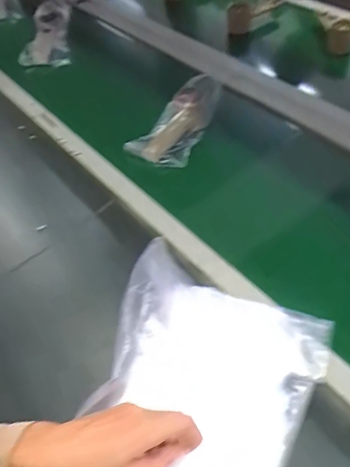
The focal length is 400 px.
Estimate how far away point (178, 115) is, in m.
0.685
